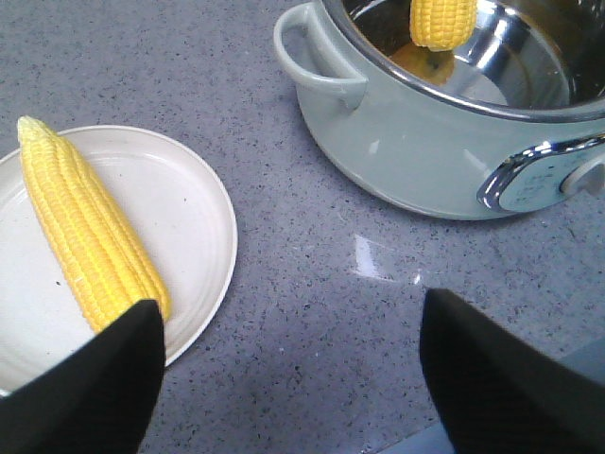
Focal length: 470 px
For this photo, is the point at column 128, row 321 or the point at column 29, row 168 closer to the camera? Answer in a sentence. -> In the depth comparison of the point at column 128, row 321 and the point at column 29, row 168, the closer one is the point at column 128, row 321.
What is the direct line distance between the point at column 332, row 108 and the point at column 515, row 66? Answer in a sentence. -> The direct distance between the point at column 332, row 108 and the point at column 515, row 66 works out to 19.6 cm.
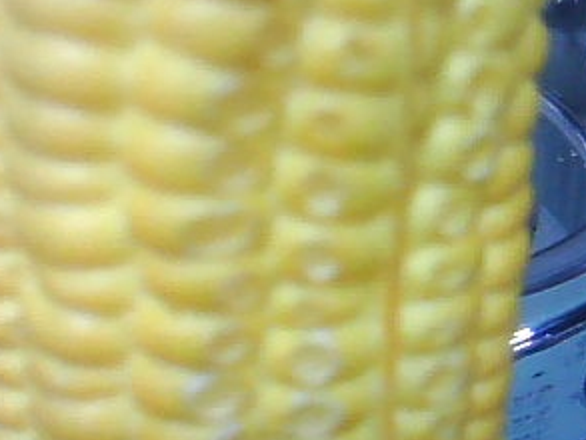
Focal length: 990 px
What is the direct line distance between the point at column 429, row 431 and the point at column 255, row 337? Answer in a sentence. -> The direct distance between the point at column 429, row 431 and the point at column 255, row 337 works out to 1.6 cm.
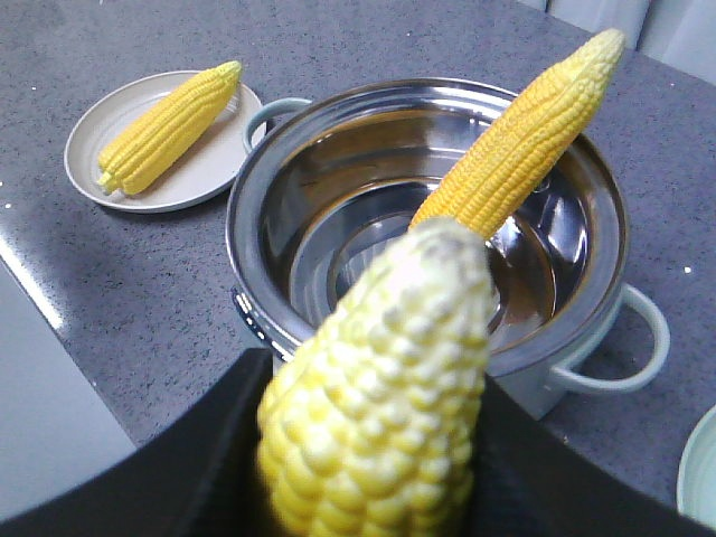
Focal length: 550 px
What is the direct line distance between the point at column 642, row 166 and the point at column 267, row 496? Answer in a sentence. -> The direct distance between the point at column 642, row 166 and the point at column 267, row 496 works out to 51.9 cm.
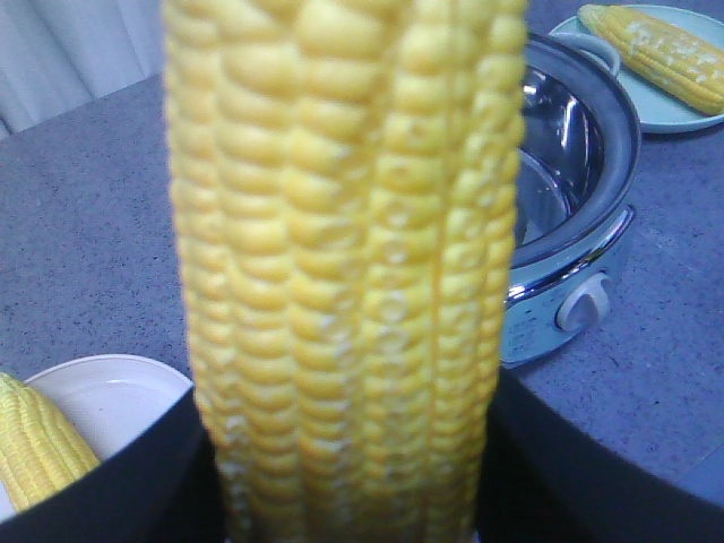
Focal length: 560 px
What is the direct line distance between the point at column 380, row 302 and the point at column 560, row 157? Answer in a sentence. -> The direct distance between the point at column 380, row 302 and the point at column 560, row 157 works out to 36.2 cm.
